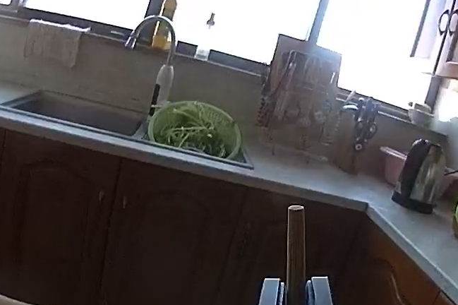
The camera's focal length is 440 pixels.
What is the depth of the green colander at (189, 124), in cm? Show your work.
Actual size ≈ 31.1 cm
Edge pixels: (152, 116), (241, 137)
Apparent size = sqrt((241 - 152)^2 + (137 - 116)^2) = 91 px
Distance from the camera = focal length * actual size / apparent size = 440 * 31.1 / 91 = 150.4 cm
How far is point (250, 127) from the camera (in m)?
1.667
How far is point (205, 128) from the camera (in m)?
1.406
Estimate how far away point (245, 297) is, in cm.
131.5
